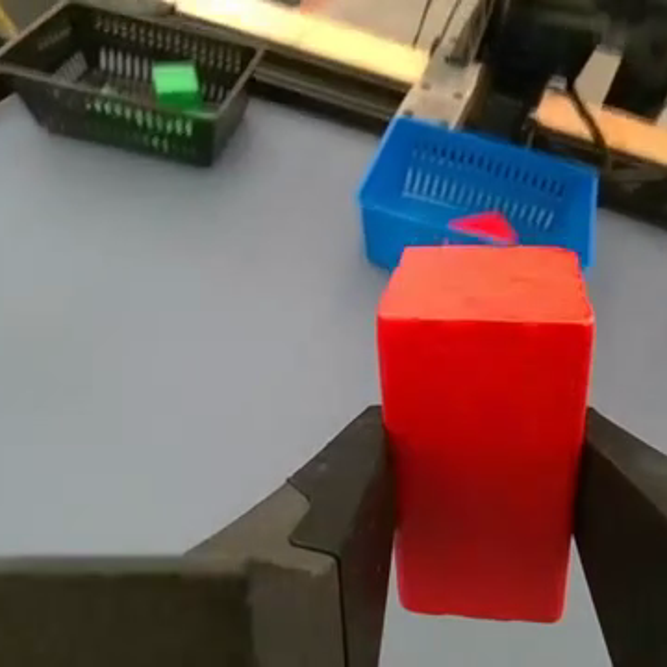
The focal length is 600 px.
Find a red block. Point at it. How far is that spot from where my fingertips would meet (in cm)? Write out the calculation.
Where the fingertips would meet: at (479, 444), depth ≈ 11.0 cm
Red block: at (486, 325), depth ≈ 8.2 cm
Ahead = object depth - fingertip depth = 8.2 - 11.0 = -2.8 cm
Right of the fingertips ≈ -0.2 cm
Down from the fingertips ≈ -2.1 cm
Straight-line distance = √(ahead² + right² + down²) = √((-2.8)² + (-0.2)² + (-2.1)²) = 3.5 cm
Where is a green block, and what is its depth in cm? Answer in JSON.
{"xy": [173, 75], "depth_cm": 45.1}
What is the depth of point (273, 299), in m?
0.38
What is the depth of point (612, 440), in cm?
9.0
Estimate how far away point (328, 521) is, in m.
0.07
